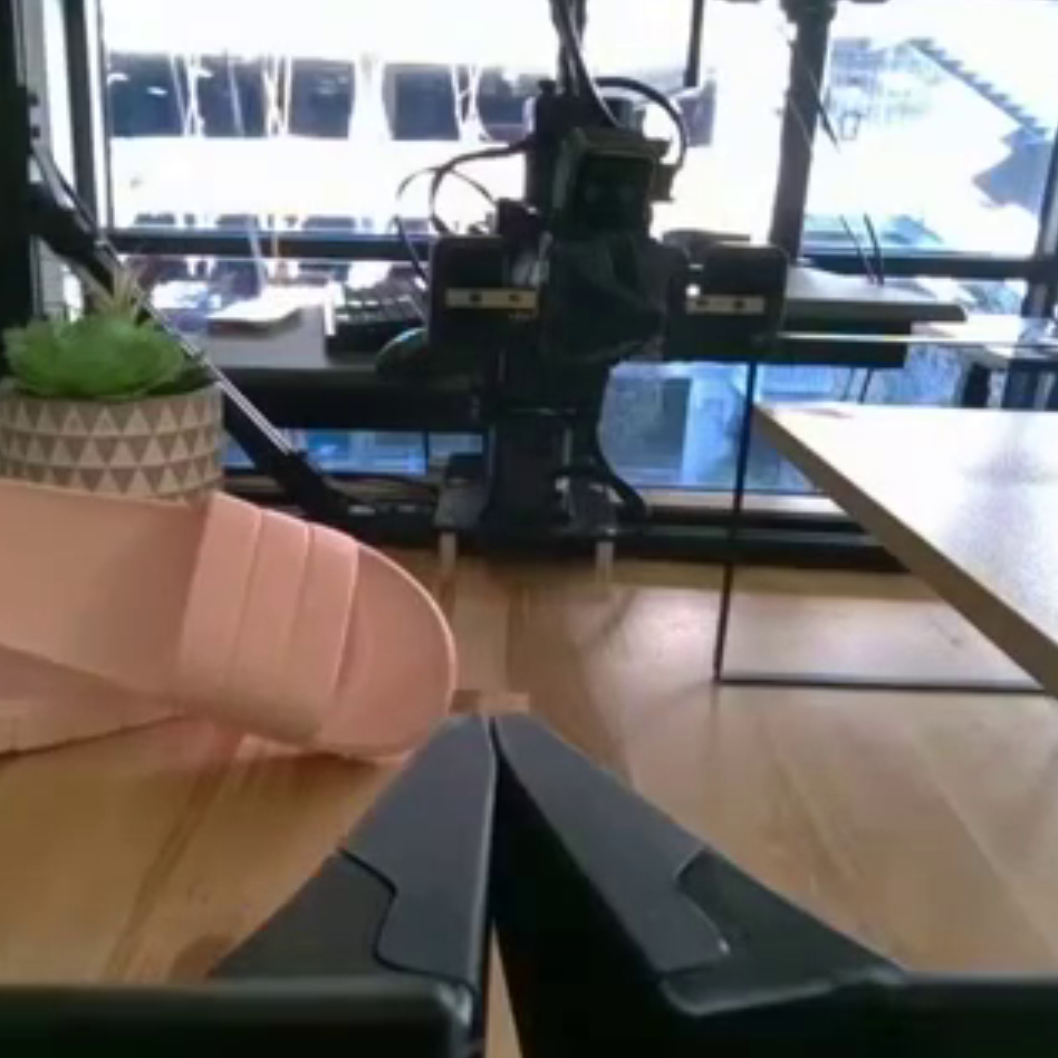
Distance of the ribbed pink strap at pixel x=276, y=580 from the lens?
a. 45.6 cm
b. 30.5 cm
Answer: a. 45.6 cm
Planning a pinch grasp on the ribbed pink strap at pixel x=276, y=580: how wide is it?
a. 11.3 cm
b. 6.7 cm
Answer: b. 6.7 cm
